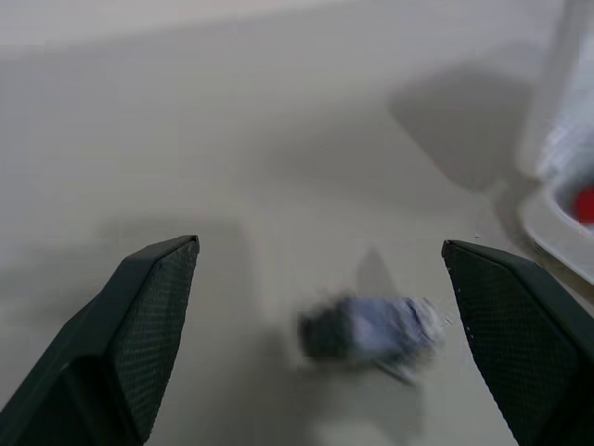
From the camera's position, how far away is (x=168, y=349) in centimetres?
7.9

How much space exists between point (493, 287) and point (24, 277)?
0.135 m

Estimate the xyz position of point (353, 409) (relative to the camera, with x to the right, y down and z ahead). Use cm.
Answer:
(1.6, 5.3, 10.4)

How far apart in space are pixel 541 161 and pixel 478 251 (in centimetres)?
8.4

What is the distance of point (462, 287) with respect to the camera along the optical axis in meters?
0.093

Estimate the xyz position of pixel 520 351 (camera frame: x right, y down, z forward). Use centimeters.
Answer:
(4.3, 2.4, 6.9)

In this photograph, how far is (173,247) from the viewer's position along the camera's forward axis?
8.7 cm

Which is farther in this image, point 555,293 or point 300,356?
point 300,356

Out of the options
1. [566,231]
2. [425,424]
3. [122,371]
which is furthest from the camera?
[566,231]

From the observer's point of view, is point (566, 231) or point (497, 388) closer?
point (497, 388)

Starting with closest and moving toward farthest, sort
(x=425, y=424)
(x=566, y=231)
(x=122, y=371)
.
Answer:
(x=122, y=371), (x=425, y=424), (x=566, y=231)

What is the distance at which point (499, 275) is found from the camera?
7.6 centimetres

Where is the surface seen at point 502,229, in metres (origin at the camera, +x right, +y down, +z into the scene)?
(0.088, 0.002, 0.155)

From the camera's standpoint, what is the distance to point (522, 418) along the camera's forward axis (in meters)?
0.068

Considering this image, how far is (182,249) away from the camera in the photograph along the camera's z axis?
9.0cm

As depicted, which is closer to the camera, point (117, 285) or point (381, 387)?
point (117, 285)

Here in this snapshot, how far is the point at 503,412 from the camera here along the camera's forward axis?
74 mm

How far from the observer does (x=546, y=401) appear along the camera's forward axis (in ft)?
0.205

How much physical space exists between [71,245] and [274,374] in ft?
0.274

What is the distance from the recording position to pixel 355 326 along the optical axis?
0.108 m

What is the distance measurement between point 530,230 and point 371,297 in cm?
8.8

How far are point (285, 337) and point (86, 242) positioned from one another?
3.05 inches

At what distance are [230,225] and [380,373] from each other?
74mm
